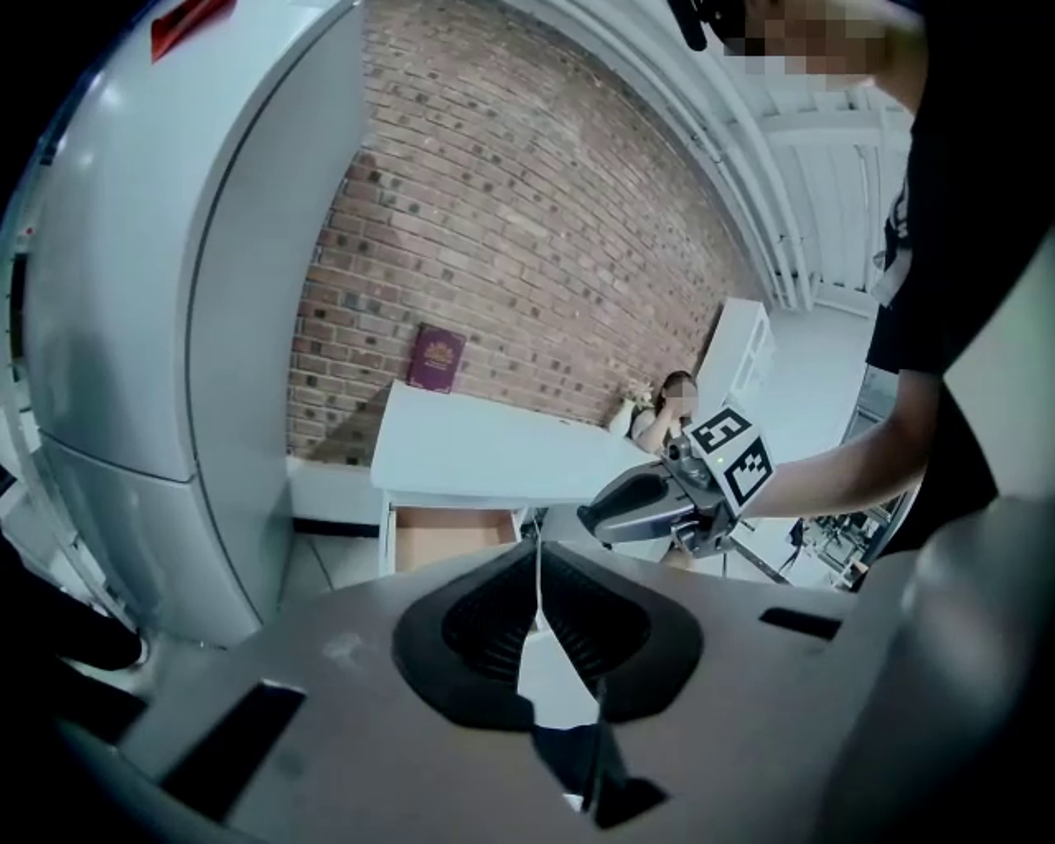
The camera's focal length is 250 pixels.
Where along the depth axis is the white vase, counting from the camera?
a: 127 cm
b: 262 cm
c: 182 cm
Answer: a
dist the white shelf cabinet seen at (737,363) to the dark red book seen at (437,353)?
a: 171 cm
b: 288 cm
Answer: a
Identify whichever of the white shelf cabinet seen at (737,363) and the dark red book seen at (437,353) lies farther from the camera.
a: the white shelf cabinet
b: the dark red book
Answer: a
